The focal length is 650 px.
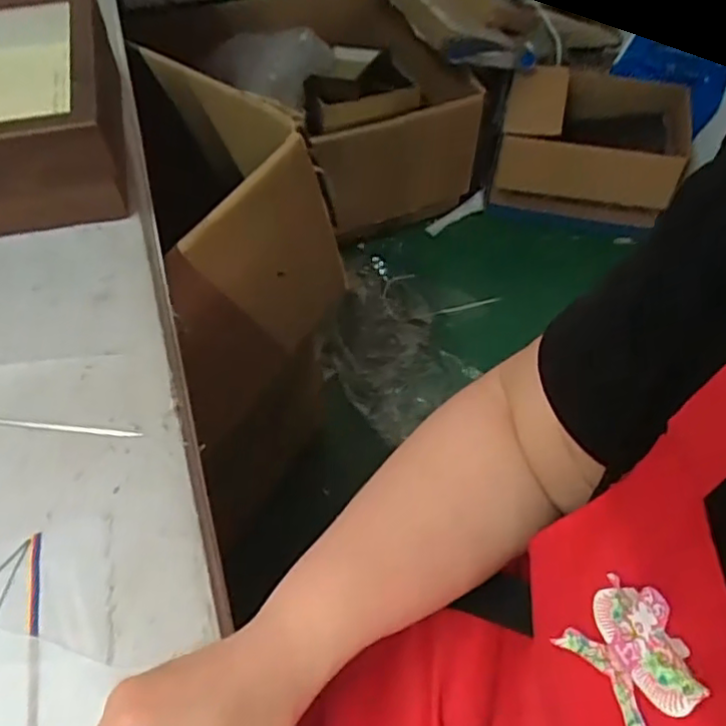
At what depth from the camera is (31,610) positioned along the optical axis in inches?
14.12

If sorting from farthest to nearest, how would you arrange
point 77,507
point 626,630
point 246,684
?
point 77,507 → point 246,684 → point 626,630

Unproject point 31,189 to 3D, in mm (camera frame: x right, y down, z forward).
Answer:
(-244, -128, 480)

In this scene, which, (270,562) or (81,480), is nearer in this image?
(81,480)

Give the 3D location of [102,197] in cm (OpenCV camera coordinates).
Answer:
(-20.3, -13.0, 50.8)

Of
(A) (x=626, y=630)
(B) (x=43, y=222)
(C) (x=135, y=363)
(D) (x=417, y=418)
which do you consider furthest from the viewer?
(D) (x=417, y=418)

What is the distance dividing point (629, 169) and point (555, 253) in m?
0.228

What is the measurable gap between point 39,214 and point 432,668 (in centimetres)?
43.5

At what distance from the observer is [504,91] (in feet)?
4.062

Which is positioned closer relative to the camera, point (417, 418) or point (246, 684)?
point (246, 684)

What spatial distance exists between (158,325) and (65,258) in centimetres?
11.2

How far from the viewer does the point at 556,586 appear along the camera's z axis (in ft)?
0.984

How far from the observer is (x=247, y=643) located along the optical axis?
30.3 centimetres

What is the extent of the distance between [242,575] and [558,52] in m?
1.167

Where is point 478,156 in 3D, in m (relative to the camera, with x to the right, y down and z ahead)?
(0.230, -0.408, 1.291)

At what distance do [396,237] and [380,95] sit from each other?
28.7cm

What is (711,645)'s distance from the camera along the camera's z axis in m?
0.215

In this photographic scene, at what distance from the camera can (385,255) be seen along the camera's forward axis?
1.378 metres

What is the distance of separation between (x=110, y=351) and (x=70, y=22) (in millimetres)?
304

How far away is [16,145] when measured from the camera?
441 millimetres

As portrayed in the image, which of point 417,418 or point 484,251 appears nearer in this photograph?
point 417,418

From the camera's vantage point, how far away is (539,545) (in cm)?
32.1

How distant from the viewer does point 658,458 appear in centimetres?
25.0
